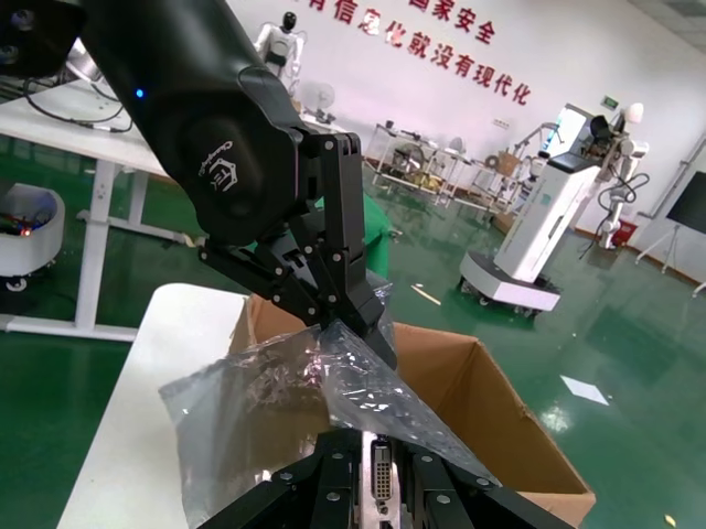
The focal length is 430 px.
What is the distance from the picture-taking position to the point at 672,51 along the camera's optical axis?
6.637 metres

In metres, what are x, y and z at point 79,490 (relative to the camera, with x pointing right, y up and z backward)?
(-0.256, -0.208, -0.397)

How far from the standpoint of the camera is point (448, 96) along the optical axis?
20.984 feet

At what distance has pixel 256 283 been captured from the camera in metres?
0.240

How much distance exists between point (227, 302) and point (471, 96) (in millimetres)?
6570

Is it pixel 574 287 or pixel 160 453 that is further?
pixel 574 287

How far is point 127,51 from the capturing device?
190mm

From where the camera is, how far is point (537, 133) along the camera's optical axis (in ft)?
22.199

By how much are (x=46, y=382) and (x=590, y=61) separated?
305.37 inches

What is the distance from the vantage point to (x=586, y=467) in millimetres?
1912

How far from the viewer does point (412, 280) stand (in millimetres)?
3239

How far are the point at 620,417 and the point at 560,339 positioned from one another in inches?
31.40

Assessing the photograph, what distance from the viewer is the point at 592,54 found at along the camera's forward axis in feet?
21.337

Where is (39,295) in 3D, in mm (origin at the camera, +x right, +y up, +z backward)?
(-1221, -111, -1650)

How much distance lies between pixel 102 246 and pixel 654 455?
271.0 centimetres

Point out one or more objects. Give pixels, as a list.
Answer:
- bag (276, 386)

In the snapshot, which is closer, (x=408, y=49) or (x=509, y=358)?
(x=509, y=358)

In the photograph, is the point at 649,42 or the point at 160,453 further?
the point at 649,42
